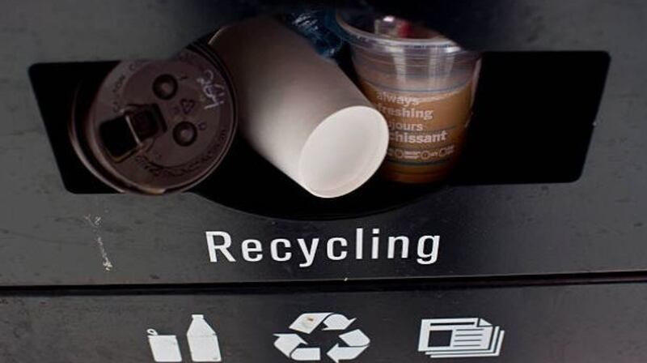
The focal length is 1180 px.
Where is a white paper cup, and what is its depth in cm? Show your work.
Location: (302, 108)
Opposite edges: (229, 27), (365, 181)
Size in pixels = sqrt((365 - 229)^2 + (181 - 27)^2) = 205 px
Real size: about 12.3 cm
Distance from the camera = focal length * real size / size in pixels = 1180 * 12.3 / 205 = 70.8 cm
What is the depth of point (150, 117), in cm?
69.4
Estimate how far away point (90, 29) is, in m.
0.647
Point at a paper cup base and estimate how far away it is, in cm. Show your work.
Location: (344, 151)
Opposite edges: (307, 190), (379, 113)
Size in pixels = sqrt((379 - 307)^2 + (190 - 113)^2) = 105 px
Real size: about 6.3 cm
Distance from the camera = focal length * real size / size in pixels = 1180 * 6.3 / 105 = 70.8 cm
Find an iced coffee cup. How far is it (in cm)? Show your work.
Location: (414, 91)
Opposite edges: (383, 17), (446, 174)
Size in pixels = sqrt((446 - 383)^2 + (174 - 17)^2) = 169 px
Real size: about 10.2 cm
Distance from the camera = focal length * real size / size in pixels = 1180 * 10.2 / 169 = 71.2 cm
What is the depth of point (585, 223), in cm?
73.5
